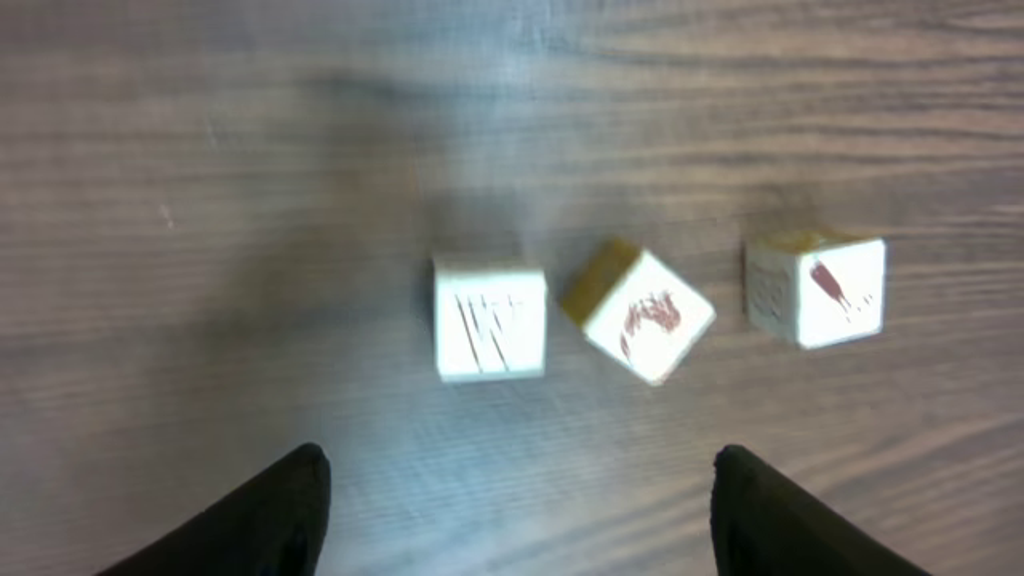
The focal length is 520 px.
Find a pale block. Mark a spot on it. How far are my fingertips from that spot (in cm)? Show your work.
Where the fingertips would meet: pixel (508, 473), depth ≈ 9.5 cm
Pale block: pixel (488, 295), depth ≈ 14.1 cm
Ahead = object depth - fingertip depth = 14.1 - 9.5 = 4.6 cm
Right of the fingertips ≈ -0.6 cm
Down from the fingertips ≈ -3.2 cm
Distance = sqrt(ahead^2 + right^2 + down^2) = sqrt(4.6^2 + (-0.6)^2 + (-3.2)^2) = 5.6 cm
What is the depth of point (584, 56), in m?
0.160
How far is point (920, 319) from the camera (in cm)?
20.8
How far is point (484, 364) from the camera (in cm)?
14.6
